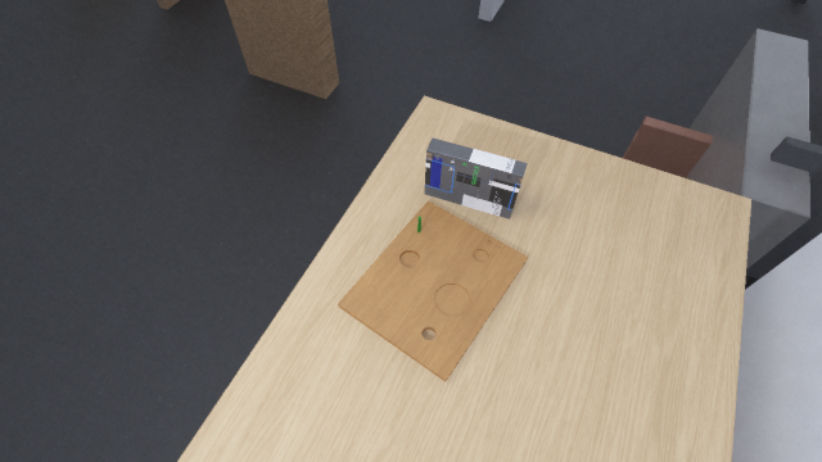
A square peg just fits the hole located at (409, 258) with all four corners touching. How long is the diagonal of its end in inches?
1.1 in

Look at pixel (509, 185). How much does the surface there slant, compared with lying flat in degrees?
90°

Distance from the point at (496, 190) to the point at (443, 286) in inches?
6.2 in

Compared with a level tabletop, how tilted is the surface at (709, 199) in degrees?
0°

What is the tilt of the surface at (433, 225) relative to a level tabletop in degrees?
0°

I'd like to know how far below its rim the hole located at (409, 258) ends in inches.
0.3 in

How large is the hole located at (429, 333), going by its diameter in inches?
0.7 in

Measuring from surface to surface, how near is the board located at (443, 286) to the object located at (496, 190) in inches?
0.6 in

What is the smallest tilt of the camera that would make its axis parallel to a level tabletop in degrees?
56°

